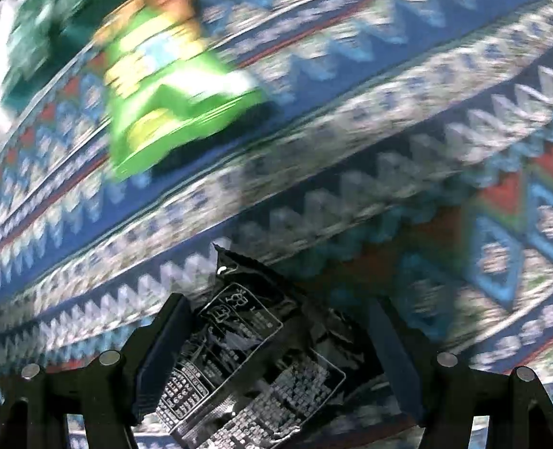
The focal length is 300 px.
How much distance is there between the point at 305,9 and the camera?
14.3 cm

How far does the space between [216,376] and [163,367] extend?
0.024 meters

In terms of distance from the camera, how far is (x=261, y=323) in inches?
4.11

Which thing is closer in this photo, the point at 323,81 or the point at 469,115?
the point at 469,115

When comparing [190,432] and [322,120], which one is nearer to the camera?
[190,432]

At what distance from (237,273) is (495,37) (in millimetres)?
177

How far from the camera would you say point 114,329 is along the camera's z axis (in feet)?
0.520

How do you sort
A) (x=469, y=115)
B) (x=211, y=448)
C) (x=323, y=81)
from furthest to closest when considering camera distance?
(x=323, y=81) > (x=469, y=115) > (x=211, y=448)

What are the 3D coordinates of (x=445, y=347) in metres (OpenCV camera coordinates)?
(0.074, 0.054, 0.107)

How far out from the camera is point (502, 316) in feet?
0.325

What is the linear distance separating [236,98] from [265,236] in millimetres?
65

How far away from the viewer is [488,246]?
0.347 ft

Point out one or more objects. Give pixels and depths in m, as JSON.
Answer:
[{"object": "green bag", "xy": [167, 82], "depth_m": 0.117}, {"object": "patterned tablecloth", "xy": [507, 144], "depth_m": 0.104}, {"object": "black snack packet", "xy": [254, 369], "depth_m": 0.097}]

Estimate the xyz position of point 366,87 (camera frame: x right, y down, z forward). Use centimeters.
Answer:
(4.4, -6.8, 13.0)

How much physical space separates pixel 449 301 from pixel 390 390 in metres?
0.047

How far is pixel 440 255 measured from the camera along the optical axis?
0.371 ft

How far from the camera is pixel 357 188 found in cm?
12.8

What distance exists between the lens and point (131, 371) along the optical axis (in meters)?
0.069
